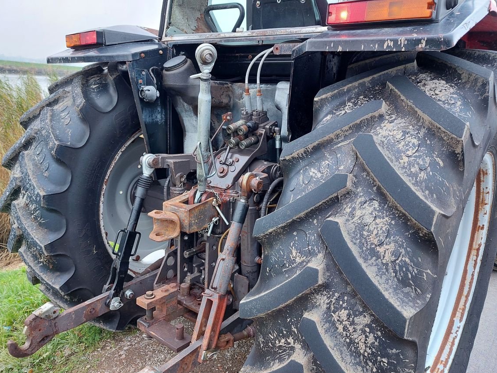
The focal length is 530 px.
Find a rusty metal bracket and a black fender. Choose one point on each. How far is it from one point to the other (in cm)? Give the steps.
Rusty metal bracket: pixel (71, 316), depth ~ 228.2 cm
Black fender: pixel (138, 74), depth ~ 235.5 cm
Gap across the image ~ 108.8 cm
Depth gap = 235.5 - 228.2 = 7.3 cm
Distance = sqrt(gap across the image**2 + depth gap**2) = sqrt(108.8**2 + 7.3**2) = 109.0 cm
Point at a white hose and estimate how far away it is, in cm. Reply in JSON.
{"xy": [257, 81], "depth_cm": 217.2}
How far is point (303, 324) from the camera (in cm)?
154.1
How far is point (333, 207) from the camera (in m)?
1.566
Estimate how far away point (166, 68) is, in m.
2.398
